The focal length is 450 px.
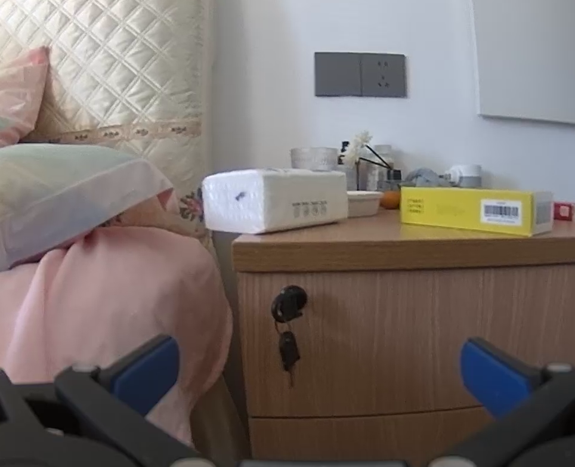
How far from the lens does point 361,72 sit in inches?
30.41

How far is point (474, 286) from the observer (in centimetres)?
36.2

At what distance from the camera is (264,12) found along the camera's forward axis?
0.763m

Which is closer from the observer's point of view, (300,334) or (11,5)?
(300,334)

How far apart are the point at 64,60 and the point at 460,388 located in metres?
0.757

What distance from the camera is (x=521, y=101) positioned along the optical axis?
745mm

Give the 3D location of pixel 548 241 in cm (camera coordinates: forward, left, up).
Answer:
(34.5, -23.2, -0.7)

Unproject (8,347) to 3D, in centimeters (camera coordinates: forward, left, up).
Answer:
(20.5, 15.7, -6.2)

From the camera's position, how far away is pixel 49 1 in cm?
65.1

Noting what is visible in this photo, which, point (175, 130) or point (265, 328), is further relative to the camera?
point (175, 130)

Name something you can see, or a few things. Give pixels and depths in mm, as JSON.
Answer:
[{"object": "yellow box", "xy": [473, 211], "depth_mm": 398}, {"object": "key", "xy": [287, 350], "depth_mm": 353}, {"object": "wooden nightstand", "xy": [434, 247], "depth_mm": 353}, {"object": "white tissue pack", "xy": [274, 200], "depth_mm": 403}]

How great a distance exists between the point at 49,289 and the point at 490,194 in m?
0.383

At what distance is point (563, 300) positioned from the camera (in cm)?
35.8

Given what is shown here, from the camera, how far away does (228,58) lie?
777 millimetres

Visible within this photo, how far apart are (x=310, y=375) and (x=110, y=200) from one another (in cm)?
27.0

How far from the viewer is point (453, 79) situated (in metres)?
0.767

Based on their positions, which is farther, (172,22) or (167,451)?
(172,22)

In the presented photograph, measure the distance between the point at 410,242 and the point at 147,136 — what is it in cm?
47.0
